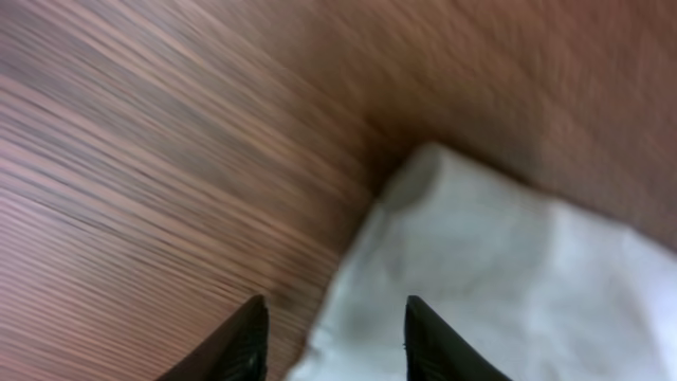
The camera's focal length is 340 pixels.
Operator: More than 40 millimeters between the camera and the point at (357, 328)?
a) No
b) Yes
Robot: b
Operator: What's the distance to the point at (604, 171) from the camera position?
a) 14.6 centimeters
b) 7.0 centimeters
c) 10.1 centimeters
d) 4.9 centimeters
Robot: c
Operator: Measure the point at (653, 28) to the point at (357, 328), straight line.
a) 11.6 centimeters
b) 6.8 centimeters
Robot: a
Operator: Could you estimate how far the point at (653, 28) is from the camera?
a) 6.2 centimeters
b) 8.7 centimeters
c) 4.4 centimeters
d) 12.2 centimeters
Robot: b
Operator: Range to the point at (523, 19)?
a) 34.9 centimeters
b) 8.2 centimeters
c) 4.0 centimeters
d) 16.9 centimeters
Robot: b
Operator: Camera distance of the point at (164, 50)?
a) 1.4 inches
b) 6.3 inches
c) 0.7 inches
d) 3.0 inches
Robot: d
